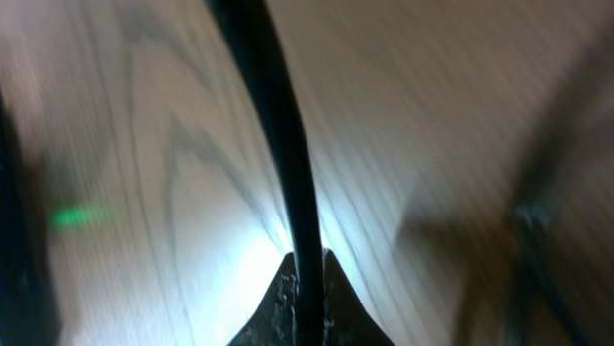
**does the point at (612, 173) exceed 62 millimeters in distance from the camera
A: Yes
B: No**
A

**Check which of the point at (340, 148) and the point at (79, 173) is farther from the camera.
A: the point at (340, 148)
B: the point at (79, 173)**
B

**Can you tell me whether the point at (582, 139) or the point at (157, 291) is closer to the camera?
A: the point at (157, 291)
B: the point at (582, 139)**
B

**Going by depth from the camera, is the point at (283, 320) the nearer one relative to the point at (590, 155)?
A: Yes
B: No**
A

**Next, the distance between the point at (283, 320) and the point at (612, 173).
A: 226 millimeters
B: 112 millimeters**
B

